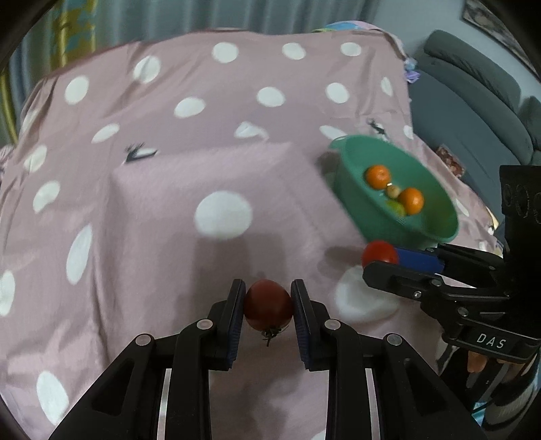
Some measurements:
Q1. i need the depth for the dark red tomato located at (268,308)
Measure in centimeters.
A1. 10.3cm

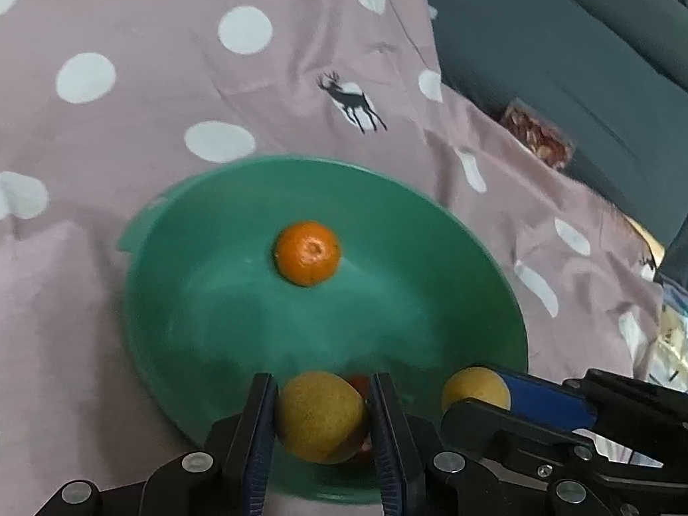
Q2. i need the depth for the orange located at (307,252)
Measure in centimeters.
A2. 26.5cm

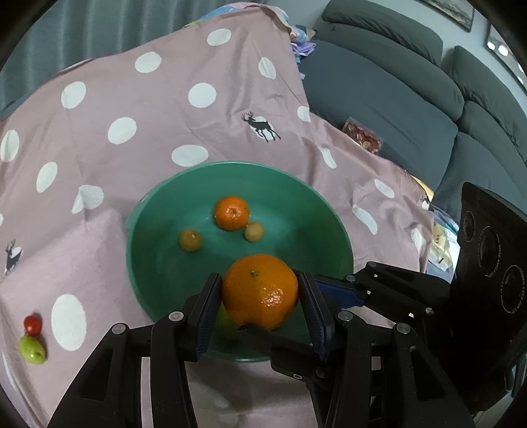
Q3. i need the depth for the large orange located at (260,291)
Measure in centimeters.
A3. 9.6cm

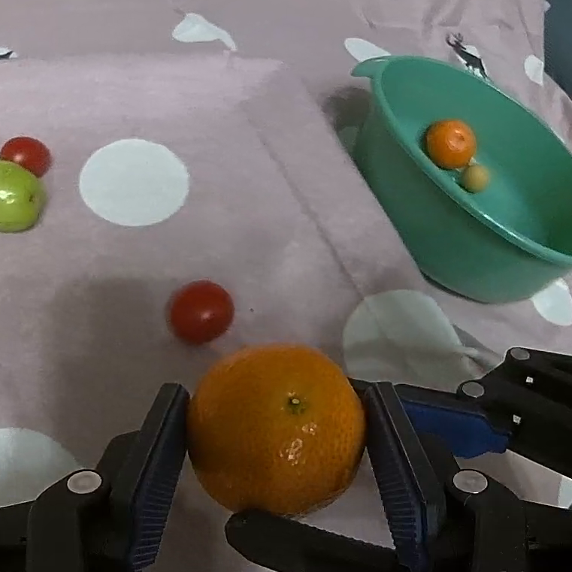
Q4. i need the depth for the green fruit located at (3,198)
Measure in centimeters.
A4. 20.3cm

